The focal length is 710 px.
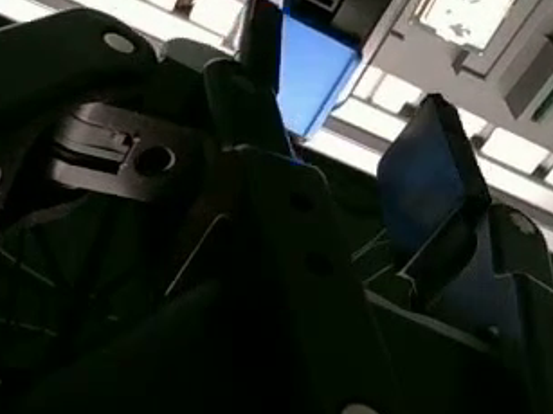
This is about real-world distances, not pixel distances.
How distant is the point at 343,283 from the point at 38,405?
1.36 inches

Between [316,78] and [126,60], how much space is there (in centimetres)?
6.9

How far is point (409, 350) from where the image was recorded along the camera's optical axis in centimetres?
8.8

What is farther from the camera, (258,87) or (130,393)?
(258,87)

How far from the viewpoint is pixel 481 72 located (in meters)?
0.32

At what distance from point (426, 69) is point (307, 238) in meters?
0.26

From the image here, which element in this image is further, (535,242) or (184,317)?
(535,242)

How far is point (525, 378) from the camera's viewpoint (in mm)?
85

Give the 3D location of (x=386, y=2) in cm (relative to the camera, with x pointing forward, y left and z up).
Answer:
(15.7, -2.5, 4.6)

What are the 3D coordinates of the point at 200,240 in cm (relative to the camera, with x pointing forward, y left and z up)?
(9.8, 1.0, -0.4)

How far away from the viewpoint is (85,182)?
10.3cm

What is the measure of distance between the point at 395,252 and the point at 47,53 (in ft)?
0.24

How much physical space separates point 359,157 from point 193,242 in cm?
27.1

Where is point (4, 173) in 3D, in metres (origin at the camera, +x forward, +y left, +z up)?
(0.088, 0.034, 0.004)

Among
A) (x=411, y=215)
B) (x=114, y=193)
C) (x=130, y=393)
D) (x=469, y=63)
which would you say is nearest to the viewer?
(x=130, y=393)

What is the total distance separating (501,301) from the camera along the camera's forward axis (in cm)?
10.1

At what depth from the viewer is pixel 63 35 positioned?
101 millimetres

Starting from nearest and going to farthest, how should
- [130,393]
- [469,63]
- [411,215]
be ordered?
[130,393] → [411,215] → [469,63]

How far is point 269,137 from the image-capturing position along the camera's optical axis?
0.11 m

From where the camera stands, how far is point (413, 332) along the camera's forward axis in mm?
91

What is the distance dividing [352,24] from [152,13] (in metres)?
0.18

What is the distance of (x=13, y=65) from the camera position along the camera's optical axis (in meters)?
0.09

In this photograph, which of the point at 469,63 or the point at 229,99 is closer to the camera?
the point at 229,99
